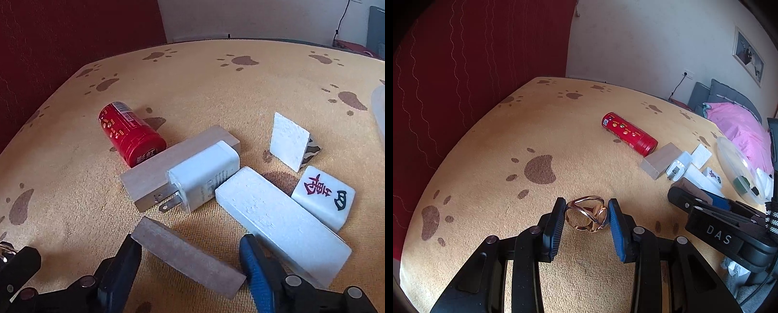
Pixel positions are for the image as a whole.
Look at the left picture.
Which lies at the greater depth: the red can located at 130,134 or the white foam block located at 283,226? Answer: The red can
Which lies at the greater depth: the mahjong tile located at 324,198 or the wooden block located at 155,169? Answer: The wooden block
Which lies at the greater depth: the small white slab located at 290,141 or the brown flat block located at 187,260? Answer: The small white slab
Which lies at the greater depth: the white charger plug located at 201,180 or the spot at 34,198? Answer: The spot at 34,198
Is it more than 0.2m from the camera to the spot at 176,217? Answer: No
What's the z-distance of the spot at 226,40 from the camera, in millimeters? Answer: About 392mm
